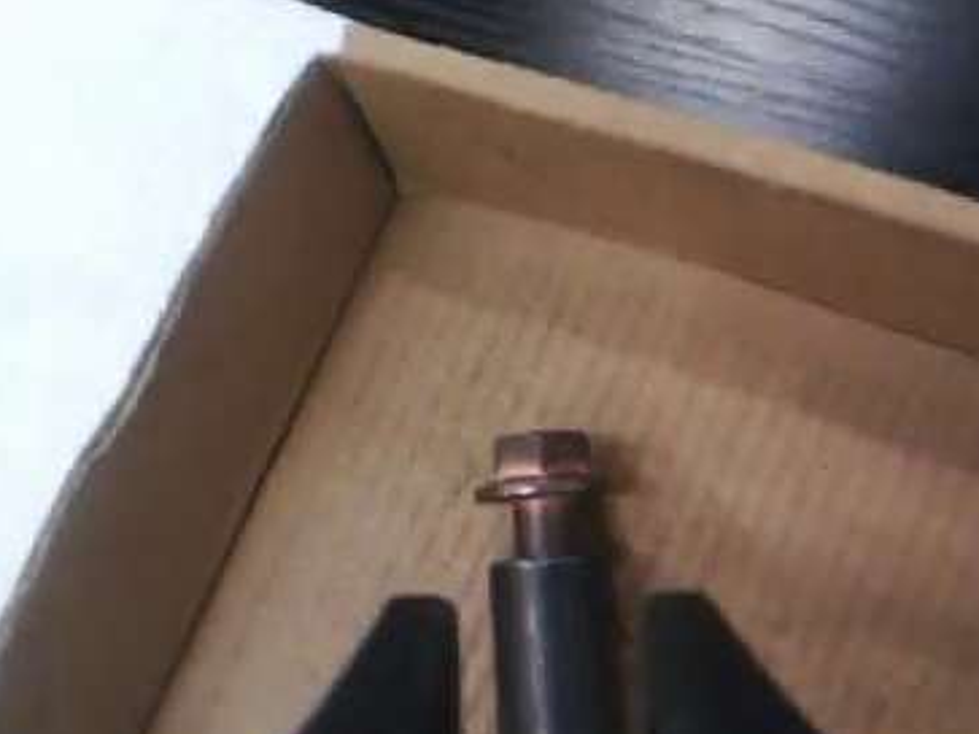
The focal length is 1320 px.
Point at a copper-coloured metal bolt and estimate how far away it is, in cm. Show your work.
Location: (556, 624)
Endpoints: (499, 709), (622, 698)
Size in pixels = √((622 − 499)² + (709 − 698)²) = 123 px
Physical size ≈ 1.8 cm
Distance from the camera = focal length × physical size / size in pixels = 1320 × 1.8 / 123 = 19.3 cm
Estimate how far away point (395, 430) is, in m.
0.220
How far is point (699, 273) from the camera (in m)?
0.216
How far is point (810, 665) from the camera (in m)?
0.199
